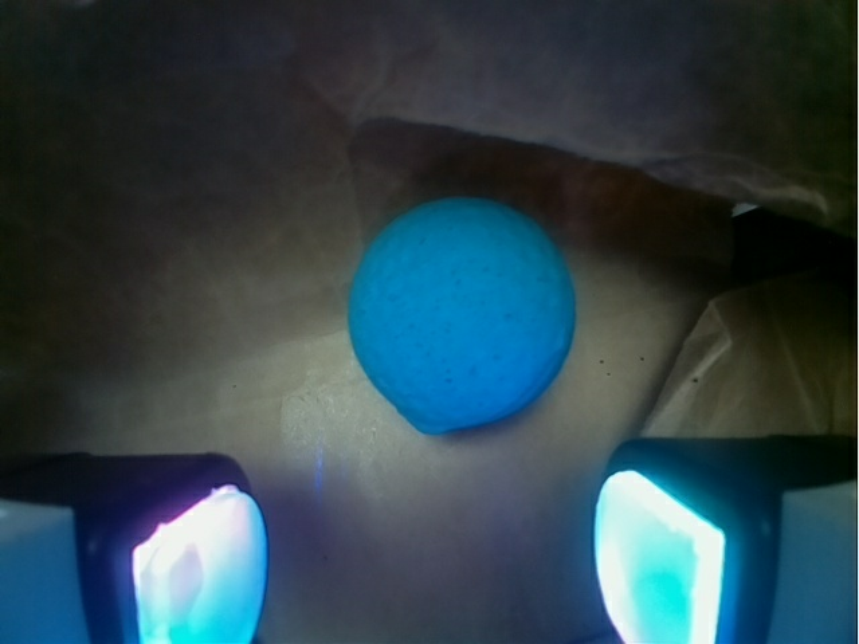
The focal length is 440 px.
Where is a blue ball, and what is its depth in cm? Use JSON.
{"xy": [463, 298], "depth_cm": 6.6}
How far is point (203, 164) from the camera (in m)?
0.073
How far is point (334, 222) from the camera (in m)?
0.089
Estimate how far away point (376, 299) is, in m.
0.071
